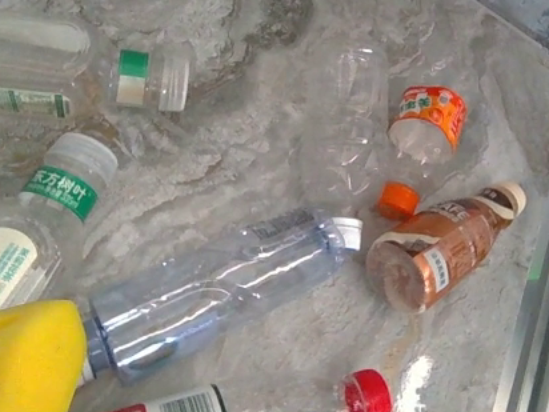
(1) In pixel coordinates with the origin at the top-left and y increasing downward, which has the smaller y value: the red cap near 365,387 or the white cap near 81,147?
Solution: the white cap
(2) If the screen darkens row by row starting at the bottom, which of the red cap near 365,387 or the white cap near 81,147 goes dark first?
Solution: the red cap
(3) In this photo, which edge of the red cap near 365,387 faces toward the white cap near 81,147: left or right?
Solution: left
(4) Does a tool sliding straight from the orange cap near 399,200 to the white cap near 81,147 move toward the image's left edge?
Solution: yes
